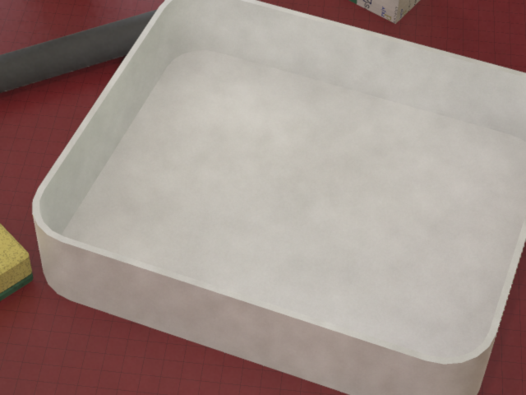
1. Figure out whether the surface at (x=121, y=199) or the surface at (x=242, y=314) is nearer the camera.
The surface at (x=242, y=314).
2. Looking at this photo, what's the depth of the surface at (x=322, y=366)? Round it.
0.70m.
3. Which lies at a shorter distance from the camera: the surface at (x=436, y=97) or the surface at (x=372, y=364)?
The surface at (x=372, y=364).
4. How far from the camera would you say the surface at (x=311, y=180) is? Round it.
0.81m.
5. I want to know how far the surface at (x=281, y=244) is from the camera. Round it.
0.77m.
